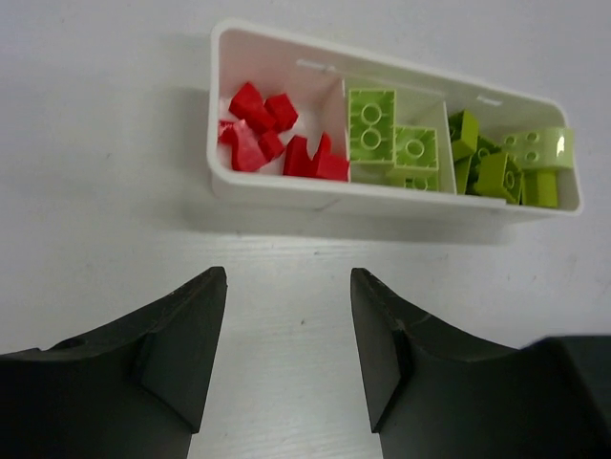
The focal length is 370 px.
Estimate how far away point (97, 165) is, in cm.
22.5
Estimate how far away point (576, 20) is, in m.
0.453
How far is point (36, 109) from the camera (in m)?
0.220
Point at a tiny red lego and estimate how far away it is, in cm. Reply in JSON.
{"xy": [279, 105], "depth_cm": 25.5}
